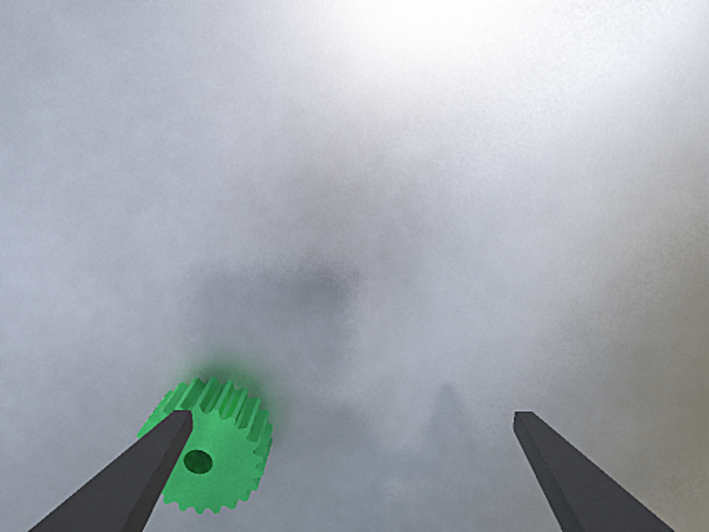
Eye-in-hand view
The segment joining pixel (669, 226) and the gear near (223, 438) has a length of eighteen centimetres.
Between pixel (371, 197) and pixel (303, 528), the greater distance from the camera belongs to pixel (303, 528).
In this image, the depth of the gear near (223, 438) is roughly seventeen centimetres.
